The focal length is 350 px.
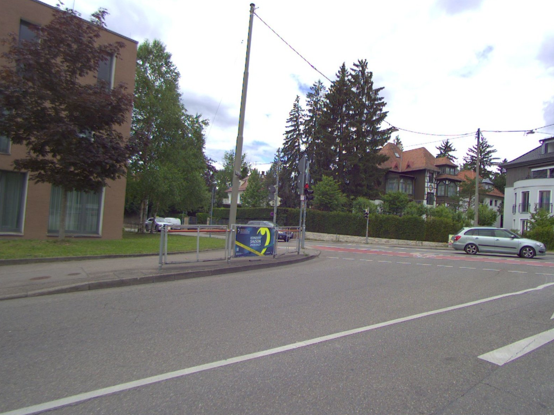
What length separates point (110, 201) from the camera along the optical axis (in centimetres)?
1786

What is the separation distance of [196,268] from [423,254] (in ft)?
34.8

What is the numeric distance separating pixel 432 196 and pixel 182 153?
47381mm

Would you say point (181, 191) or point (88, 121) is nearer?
point (88, 121)

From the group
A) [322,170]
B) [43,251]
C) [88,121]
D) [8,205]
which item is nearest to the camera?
[43,251]

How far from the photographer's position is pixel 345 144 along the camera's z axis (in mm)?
45954

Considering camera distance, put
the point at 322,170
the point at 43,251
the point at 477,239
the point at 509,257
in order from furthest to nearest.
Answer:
1. the point at 322,170
2. the point at 477,239
3. the point at 509,257
4. the point at 43,251

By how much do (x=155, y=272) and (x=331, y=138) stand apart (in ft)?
139

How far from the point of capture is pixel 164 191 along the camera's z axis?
67.8 ft

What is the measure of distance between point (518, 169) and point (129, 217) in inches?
2542

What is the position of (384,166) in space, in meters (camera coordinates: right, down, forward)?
(15.38, -5.67, 49.19)

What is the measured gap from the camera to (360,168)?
46794 millimetres

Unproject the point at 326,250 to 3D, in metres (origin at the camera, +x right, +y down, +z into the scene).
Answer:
(2.25, 1.91, 15.81)

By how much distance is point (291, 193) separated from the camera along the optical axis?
63.2m

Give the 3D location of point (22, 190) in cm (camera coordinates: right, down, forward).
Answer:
(-1121, -73, 1573)

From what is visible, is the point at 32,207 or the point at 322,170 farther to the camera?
the point at 322,170

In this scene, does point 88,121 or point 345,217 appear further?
point 345,217

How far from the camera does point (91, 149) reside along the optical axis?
37.4 feet

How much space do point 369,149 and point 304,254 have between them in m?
41.6

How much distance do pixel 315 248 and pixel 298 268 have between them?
20.5 ft

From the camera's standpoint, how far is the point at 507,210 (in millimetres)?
44690

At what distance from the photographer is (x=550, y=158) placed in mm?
39219

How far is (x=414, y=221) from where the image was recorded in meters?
32.6
